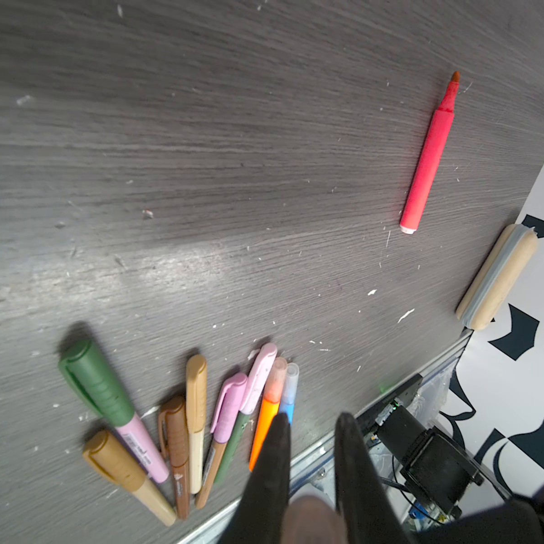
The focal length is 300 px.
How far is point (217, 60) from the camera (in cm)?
13.2
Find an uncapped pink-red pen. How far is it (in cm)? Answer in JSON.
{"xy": [426, 164], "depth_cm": 25.1}
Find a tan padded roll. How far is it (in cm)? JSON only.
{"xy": [495, 278], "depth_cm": 48.6}
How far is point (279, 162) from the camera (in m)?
0.174
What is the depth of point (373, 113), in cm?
20.4
